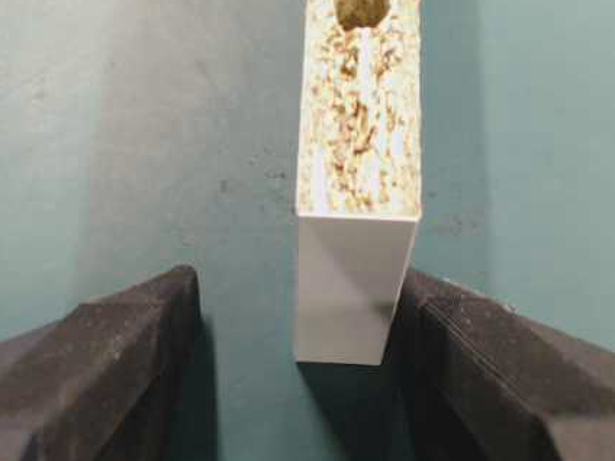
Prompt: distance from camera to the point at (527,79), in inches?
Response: 7.4

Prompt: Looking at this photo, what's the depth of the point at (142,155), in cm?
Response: 17.6

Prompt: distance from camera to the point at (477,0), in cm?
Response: 19.6

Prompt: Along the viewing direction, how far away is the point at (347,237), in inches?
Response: 4.5

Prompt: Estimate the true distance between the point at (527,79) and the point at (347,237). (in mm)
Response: 88

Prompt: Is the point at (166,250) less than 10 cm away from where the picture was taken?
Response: nope

